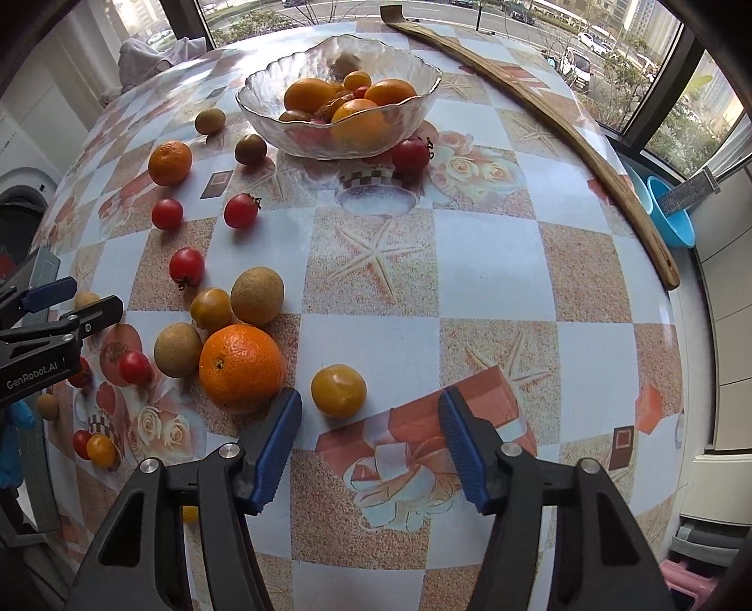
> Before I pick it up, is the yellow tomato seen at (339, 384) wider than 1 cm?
yes
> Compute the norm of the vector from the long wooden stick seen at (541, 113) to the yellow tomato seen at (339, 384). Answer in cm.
The segment joining the long wooden stick seen at (541, 113) and the yellow tomato seen at (339, 384) has a length of 26.0 cm.
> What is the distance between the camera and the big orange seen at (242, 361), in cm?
From where the picture was taken, the big orange seen at (242, 361) is about 10.1 cm away.
